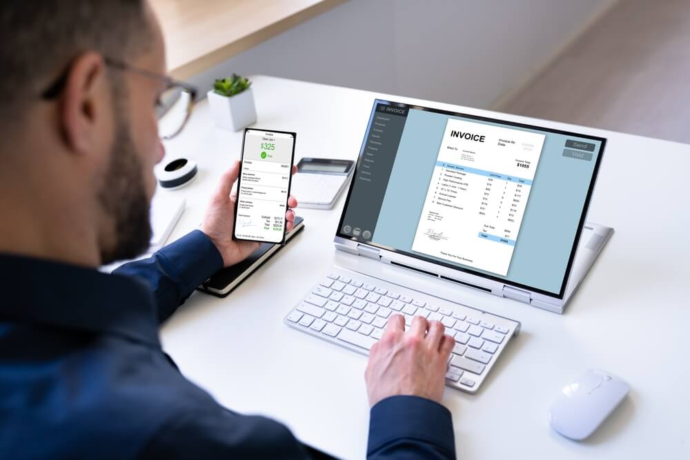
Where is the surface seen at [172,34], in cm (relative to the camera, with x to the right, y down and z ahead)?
(-52, -59, 182)

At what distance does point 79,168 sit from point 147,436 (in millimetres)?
251

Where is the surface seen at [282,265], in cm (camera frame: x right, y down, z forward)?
(-11, 6, 106)

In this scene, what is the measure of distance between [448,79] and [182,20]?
1.20 m

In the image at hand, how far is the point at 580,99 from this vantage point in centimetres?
290

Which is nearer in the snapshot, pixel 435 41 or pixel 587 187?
pixel 587 187

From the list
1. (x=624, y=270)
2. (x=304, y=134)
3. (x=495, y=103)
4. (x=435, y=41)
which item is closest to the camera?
(x=624, y=270)

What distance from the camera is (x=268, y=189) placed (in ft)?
3.47

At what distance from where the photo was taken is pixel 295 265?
1.06 m

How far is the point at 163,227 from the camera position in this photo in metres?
1.17

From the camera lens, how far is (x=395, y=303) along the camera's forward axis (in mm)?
931

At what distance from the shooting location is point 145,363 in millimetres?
559

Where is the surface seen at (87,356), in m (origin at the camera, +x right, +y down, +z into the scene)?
(-0.22, 0.11, 0.52)

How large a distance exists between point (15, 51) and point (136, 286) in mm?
245

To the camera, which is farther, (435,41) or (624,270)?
(435,41)

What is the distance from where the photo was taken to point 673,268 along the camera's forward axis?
3.11 feet

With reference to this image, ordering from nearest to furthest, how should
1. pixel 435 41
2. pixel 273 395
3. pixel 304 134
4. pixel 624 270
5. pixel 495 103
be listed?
1. pixel 273 395
2. pixel 624 270
3. pixel 304 134
4. pixel 435 41
5. pixel 495 103

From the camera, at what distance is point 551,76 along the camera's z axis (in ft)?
10.4

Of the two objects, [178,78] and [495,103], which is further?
[495,103]

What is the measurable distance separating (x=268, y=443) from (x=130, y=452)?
14cm

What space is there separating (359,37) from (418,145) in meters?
1.35

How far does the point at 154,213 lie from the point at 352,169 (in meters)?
0.43

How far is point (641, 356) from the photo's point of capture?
815 mm
